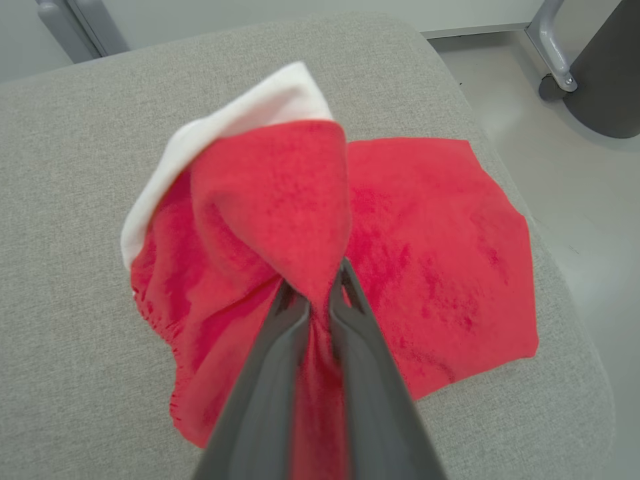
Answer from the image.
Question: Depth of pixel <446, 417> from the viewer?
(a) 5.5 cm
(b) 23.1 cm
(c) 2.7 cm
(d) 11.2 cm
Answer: (b)

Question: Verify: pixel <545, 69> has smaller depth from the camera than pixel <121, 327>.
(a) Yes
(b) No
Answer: (b)

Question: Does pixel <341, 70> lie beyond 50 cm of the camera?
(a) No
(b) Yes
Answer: (a)

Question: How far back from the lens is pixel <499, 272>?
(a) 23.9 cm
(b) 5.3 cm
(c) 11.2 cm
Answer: (a)

